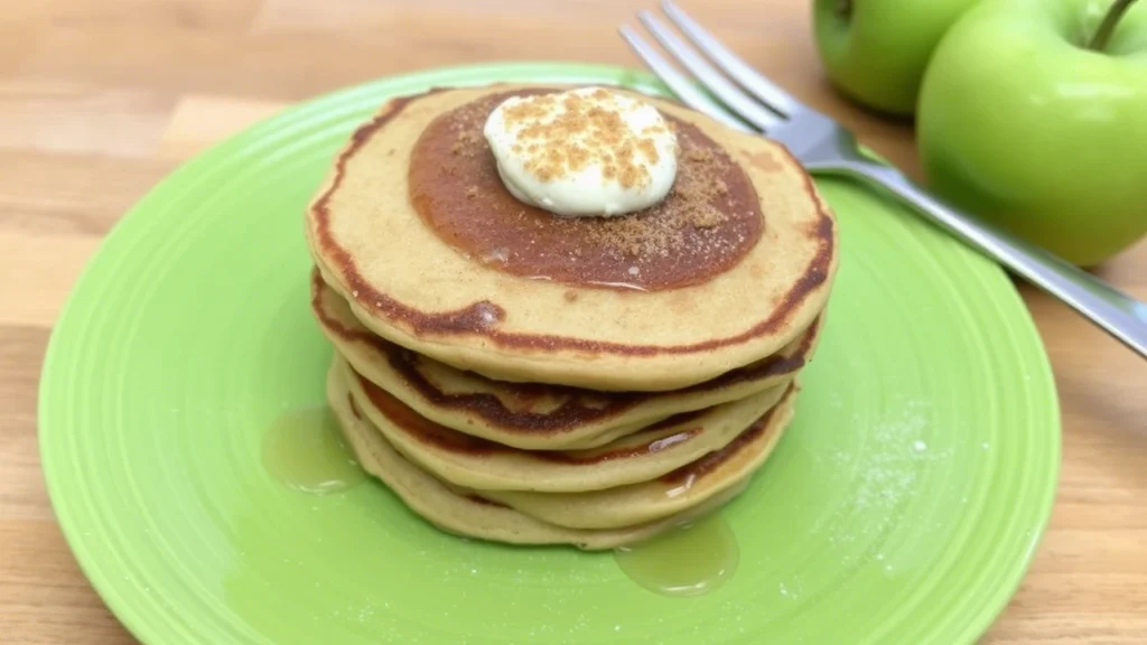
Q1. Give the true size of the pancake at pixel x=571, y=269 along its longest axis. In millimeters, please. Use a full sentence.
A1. The actual length of the pancake at pixel x=571, y=269 is close to 113 millimetres.

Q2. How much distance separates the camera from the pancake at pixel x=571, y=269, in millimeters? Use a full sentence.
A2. Looking through the camera, the pancake at pixel x=571, y=269 is about 311 millimetres away.

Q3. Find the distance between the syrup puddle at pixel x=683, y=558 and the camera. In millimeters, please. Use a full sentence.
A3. From the viewpoint of this photo, the syrup puddle at pixel x=683, y=558 is 324 millimetres away.

